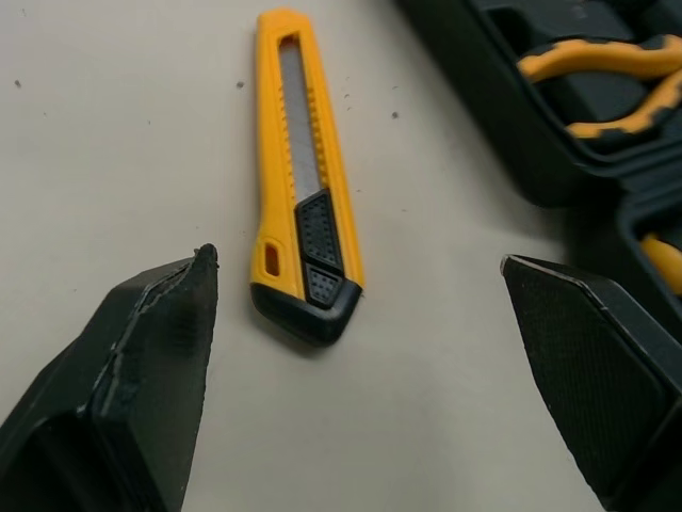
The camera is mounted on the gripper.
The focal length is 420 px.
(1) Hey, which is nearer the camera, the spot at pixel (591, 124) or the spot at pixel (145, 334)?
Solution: the spot at pixel (145, 334)
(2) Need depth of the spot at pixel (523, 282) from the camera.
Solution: 0.091 m
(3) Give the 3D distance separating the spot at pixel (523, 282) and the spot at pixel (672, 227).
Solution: 0.093 m
